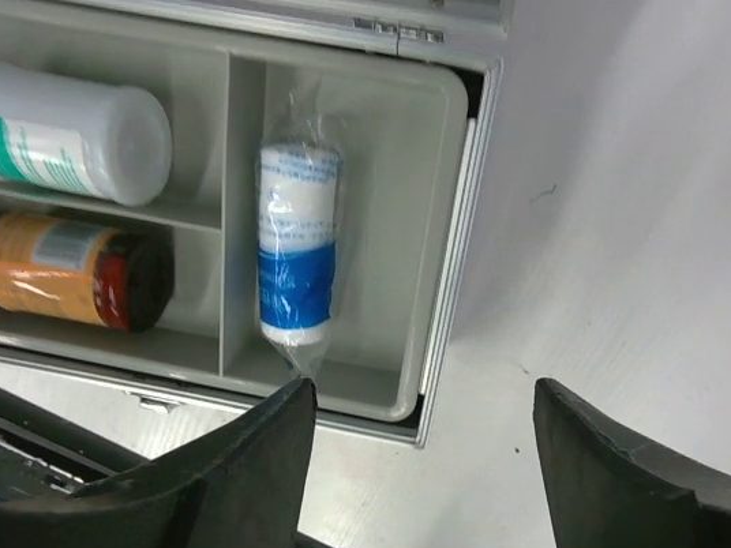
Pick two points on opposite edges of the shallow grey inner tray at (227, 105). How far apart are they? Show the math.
Real size ~ 14.7 cm
Edges: (178, 379), (236, 32)
Size in pixels = sqrt((236 - 178)**2 + (379 - 32)**2) = 352 px
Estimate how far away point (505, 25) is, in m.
0.172
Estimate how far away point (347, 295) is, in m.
0.254
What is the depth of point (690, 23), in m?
0.265
